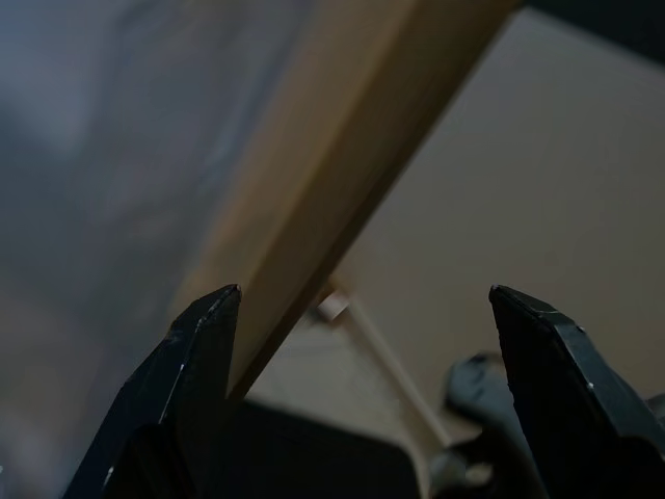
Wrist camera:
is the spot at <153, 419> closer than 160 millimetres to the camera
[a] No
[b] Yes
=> [b]
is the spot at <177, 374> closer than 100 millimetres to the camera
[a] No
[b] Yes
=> [b]
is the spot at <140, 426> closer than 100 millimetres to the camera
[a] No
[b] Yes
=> [b]
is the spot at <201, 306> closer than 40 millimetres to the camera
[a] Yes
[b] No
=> [b]
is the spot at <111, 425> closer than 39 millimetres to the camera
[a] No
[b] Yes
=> [a]
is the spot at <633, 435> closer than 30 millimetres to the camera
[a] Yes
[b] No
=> [b]
